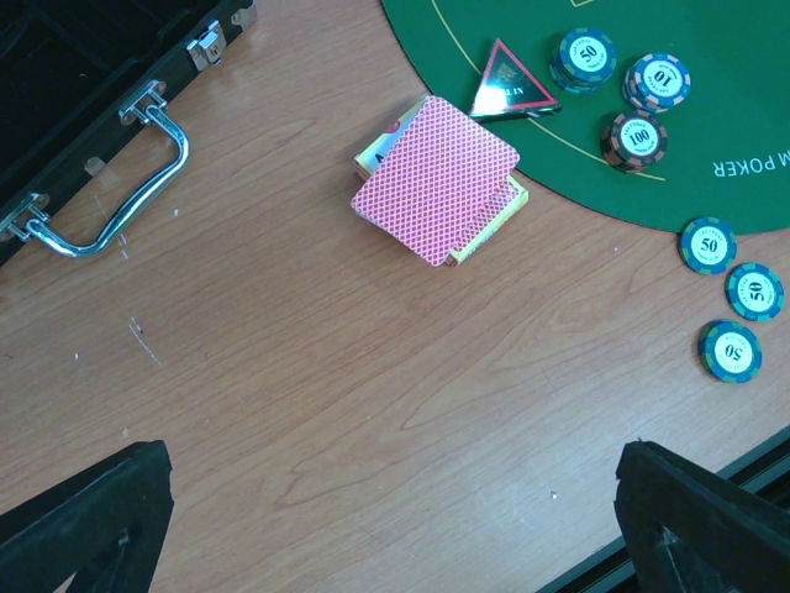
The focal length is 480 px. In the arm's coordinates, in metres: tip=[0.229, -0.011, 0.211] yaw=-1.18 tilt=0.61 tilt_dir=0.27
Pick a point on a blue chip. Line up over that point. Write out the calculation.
Blue chip: pixel (756, 290)
Spot straight below the gripper: (367, 412)
Gap right in the image ≈ 0.261 m
Gap up in the image ≈ 0.077 m
Image right, in the arm's axes = (cos(yaw), sin(yaw)) = (cos(-1.18), sin(-1.18)) = (0.381, -0.925)
Image up, in the arm's axes = (-sin(yaw), cos(yaw)) = (0.925, 0.381)
Move = gap right × image right + gap up × image up = 0.261 × (0.381, -0.925) + 0.077 × (0.925, 0.381) = (0.171, -0.212) m
New position = tip + move = (0.229, -0.011) + (0.171, -0.212) = (0.400, -0.223) m
Length of the move = √(0.171² + (-0.212)²) = 0.272 m
Lined up before the move (within 0.02 m)? 0.272 ≥ 0.02, so no
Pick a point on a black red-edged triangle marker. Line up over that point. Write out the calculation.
Black red-edged triangle marker: pixel (511, 92)
Spot straight below the gripper: (367, 412)
Gap right in the image ≈ 0.095 m
Gap up in the image ≈ 0.209 m
Image right, in the arm's axes = (cos(yaw), sin(yaw)) = (cos(-1.18), sin(-1.18)) = (0.381, -0.925)
Image up, in the arm's axes = (-sin(yaw), cos(yaw)) = (0.925, 0.381)
Move = gap right × image right + gap up × image up = 0.095 × (0.381, -0.925) + 0.209 × (0.925, 0.381) = (0.230, -0.008) m
New position = tip + move = (0.229, -0.011) + (0.230, -0.008) = (0.459, -0.019) m
Length of the move = √(0.230² + (-0.008)²) = 0.230 m
Lined up before the move (within 0.02 m)? 0.230 ≥ 0.02, so no
